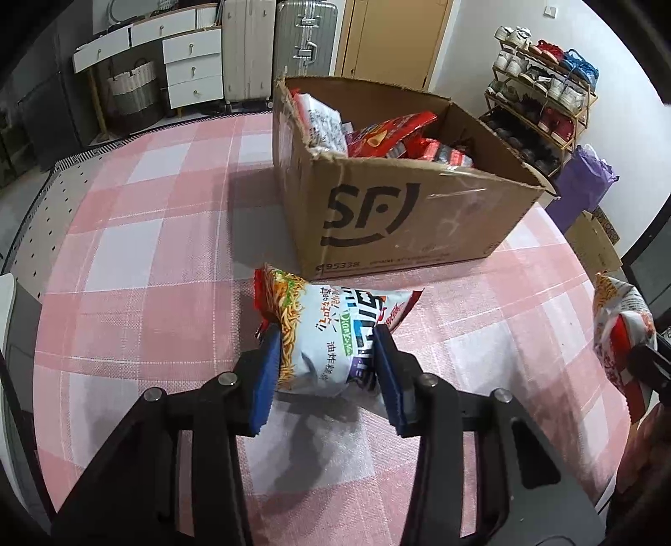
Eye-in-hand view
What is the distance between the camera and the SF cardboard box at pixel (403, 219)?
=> Depth: 17.3 cm.
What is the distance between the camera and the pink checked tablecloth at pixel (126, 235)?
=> Depth: 22.2 cm.
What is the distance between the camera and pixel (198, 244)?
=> Depth: 22.9 cm.
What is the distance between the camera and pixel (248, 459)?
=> Depth: 13.2 cm.
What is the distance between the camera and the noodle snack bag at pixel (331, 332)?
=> Depth: 11.4 cm.
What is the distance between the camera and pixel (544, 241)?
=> Depth: 33.0 cm.
